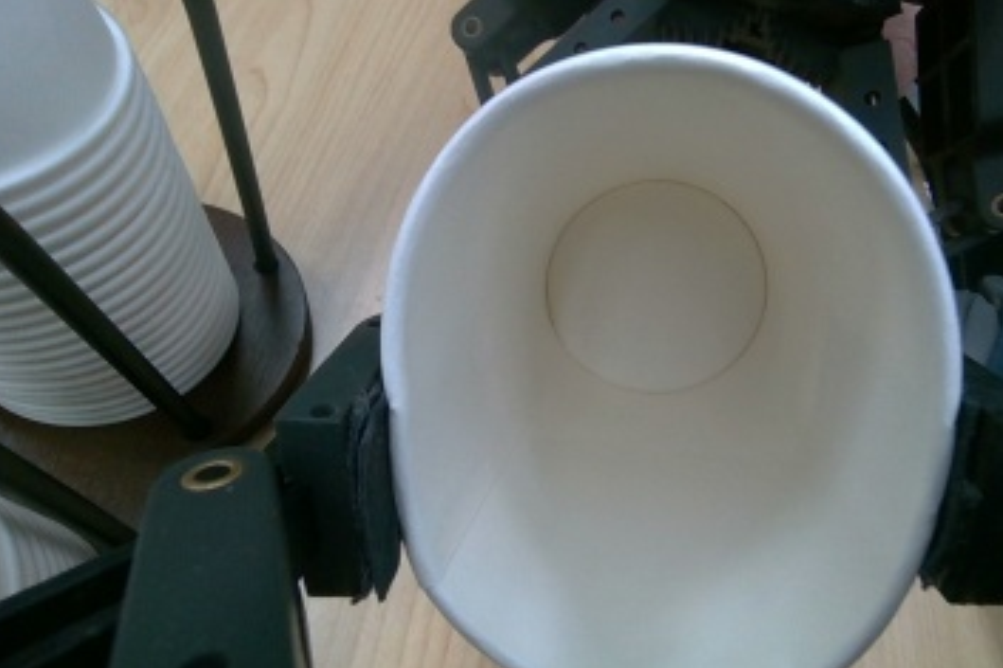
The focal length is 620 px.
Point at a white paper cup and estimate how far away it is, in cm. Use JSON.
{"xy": [674, 376], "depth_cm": 13.2}
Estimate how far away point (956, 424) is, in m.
0.069
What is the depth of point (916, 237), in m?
0.065
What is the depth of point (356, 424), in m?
0.068
